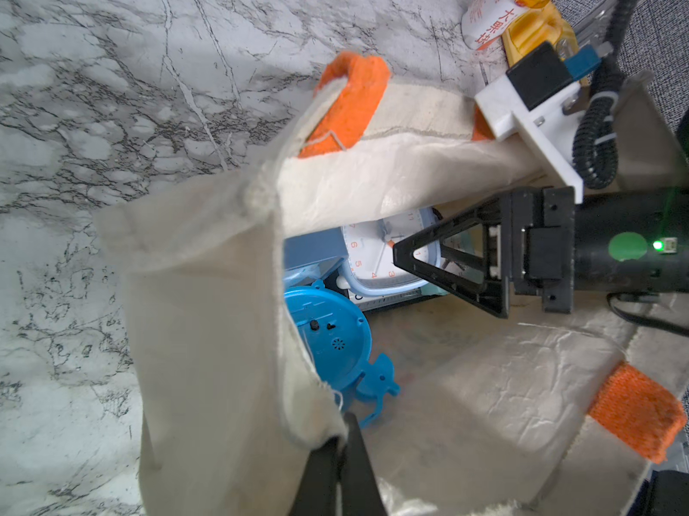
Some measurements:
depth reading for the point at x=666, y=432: 148 mm
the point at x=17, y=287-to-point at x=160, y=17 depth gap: 78 mm
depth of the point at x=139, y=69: 271 mm
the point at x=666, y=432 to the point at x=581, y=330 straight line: 55 mm
